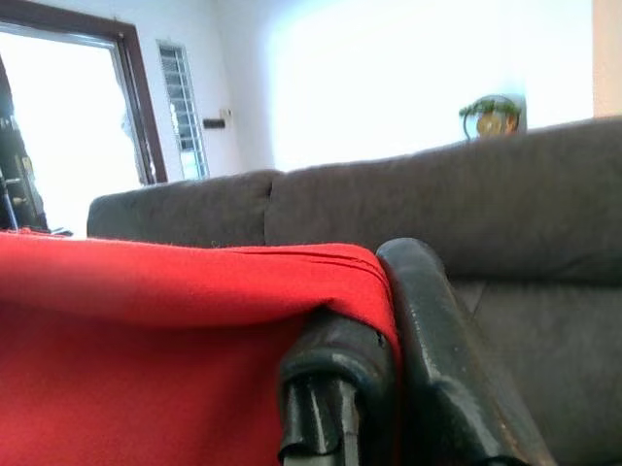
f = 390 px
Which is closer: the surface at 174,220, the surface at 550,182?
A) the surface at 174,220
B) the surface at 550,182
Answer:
B) the surface at 550,182
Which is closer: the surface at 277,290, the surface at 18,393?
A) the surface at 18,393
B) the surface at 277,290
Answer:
B) the surface at 277,290
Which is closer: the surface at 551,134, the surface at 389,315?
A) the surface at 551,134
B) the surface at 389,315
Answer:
B) the surface at 389,315
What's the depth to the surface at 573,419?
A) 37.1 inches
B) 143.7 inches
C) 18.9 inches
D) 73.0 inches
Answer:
C) 18.9 inches
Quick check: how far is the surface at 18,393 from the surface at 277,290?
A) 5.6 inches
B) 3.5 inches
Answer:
B) 3.5 inches
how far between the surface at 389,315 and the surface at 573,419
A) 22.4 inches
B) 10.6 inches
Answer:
A) 22.4 inches
